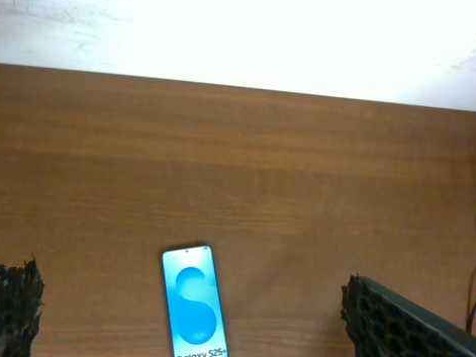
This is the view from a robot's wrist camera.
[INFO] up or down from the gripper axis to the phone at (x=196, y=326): Down.
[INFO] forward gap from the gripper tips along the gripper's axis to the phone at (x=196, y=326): 24.3 centimeters.
